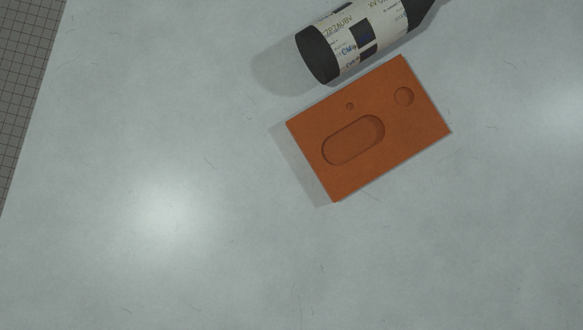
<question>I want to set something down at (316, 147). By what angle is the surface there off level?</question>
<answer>0°</answer>
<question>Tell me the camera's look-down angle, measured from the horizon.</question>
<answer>85°</answer>
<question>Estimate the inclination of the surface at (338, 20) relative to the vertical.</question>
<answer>66°</answer>
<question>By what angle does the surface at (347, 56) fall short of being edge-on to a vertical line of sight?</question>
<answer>41°</answer>
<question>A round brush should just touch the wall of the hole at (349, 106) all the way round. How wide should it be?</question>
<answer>0.3 inches</answer>
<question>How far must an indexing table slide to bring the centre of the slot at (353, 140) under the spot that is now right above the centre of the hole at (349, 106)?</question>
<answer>1.3 inches</answer>
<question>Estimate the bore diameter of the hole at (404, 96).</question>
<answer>0.8 inches</answer>
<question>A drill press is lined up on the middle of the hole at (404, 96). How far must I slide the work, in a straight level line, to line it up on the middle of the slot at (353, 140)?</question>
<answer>2.5 inches</answer>
